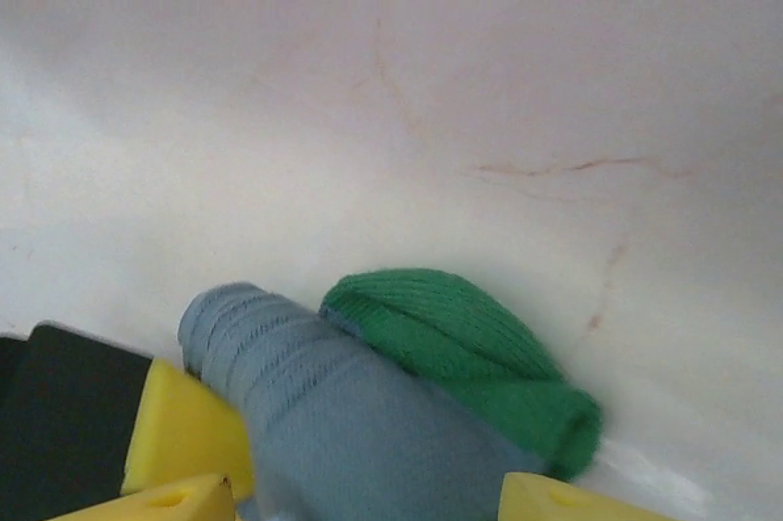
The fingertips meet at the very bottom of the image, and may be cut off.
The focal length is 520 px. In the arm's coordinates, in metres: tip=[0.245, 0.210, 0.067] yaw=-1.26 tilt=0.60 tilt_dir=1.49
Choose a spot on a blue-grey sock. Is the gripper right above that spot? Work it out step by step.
Blue-grey sock: pixel (379, 471)
Spot straight below the gripper: (391, 477)
Error right in the picture ≈ -0.003 m
Error up in the picture ≈ 0.000 m
Picture right, in the arm's axes = (cos(yaw), sin(yaw)) = (cos(-1.26), sin(-1.26)) = (0.306, -0.952)
Picture up, in the arm's axes = (-sin(yaw), cos(yaw)) = (0.952, 0.306)
Move = error right × picture right + error up × picture up = -0.003 × (0.306, -0.952) + 0.000 × (0.952, 0.306) = (-0.001, 0.003) m
New position = tip + move = (0.245, 0.210) + (-0.001, 0.003) = (0.244, 0.213) m
Length of the move = √((-0.001)² + 0.003²) = 0.003 m
Lined up (within 0.02 m)? 0.003 < 0.02, so yes
